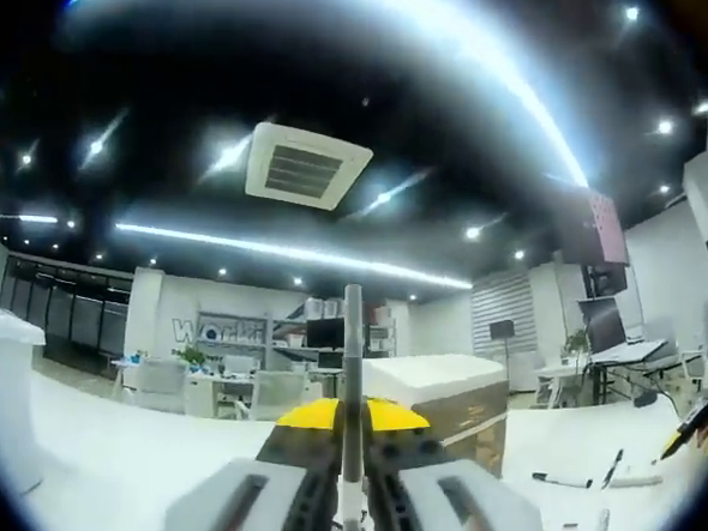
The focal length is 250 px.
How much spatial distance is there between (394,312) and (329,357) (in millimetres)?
3469

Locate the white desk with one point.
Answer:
[144, 444]

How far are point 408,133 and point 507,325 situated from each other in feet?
13.115

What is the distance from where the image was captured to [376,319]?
233.68 inches

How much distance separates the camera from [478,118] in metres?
1.830

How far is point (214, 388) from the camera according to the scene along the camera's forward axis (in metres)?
2.079

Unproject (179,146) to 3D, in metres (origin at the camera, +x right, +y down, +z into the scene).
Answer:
(-1.754, -1.240, 1.911)

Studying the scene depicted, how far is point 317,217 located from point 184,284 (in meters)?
3.356

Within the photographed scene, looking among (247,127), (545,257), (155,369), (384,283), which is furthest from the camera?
(384,283)

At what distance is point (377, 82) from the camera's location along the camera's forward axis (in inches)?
63.80

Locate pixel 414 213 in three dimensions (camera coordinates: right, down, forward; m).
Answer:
(0.799, -0.687, 3.245)

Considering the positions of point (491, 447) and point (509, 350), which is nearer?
point (491, 447)

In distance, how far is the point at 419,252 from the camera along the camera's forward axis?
165.62 inches

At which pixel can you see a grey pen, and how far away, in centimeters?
[352,336], 12.2 centimeters

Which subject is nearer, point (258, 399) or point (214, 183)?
point (258, 399)

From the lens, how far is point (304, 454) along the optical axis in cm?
6.1

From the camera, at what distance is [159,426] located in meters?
0.479

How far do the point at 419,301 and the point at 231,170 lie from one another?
5.476 m

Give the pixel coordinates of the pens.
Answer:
[562,481]

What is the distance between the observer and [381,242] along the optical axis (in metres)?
3.894
